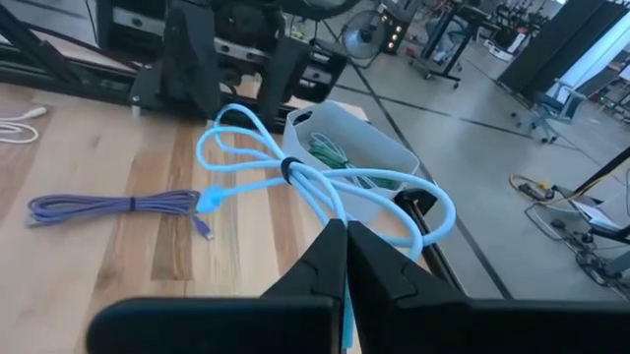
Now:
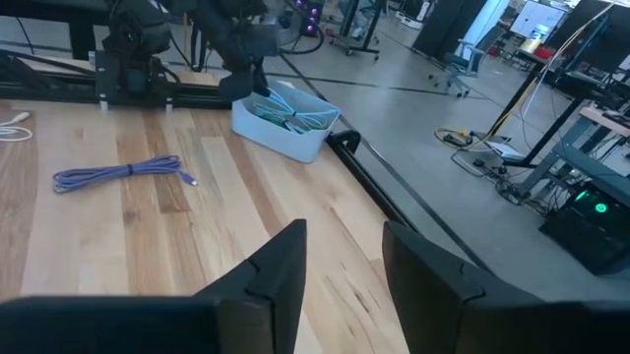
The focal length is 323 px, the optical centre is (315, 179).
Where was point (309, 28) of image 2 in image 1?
[390, 45]
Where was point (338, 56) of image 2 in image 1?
[415, 78]
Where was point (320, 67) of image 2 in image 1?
[394, 87]
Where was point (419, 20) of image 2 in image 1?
[510, 52]
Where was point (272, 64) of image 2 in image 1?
[345, 77]
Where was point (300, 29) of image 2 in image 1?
[381, 46]
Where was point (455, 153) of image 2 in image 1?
[530, 207]
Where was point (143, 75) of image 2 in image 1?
[189, 81]
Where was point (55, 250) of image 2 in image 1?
out of view
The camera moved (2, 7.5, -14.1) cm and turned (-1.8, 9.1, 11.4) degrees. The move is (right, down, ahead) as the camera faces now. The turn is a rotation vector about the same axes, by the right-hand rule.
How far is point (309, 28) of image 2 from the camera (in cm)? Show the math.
In image 1: (390, 45)
Lens distortion: small
Corrected for the turn = (390, 45) rotated by (1.8, -9.1, -11.4) degrees = (310, 28)
Disparity in x = 310 - 309 = 1 px, too small to triangulate
Depth by eye ≈ 484.9 cm
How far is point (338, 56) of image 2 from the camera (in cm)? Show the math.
In image 1: (415, 78)
Lens distortion: small
Corrected for the turn = (415, 78) rotated by (1.8, -9.1, -11.4) degrees = (340, 58)
Disparity in x = 340 - 338 = 2 px, too small to triangulate
Depth by eye ≈ 483.4 cm
